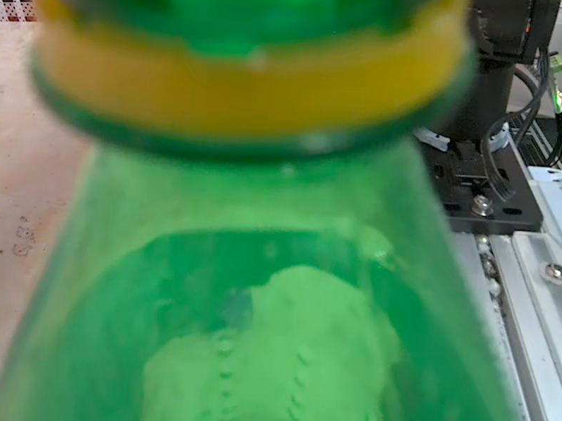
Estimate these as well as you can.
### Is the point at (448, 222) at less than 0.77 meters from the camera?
yes

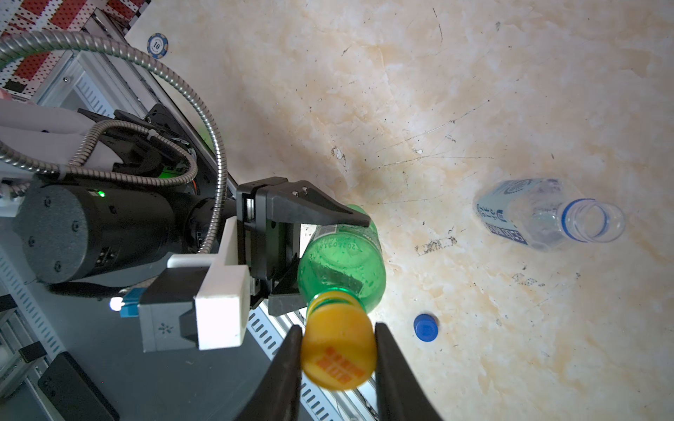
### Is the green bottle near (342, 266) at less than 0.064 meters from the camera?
no

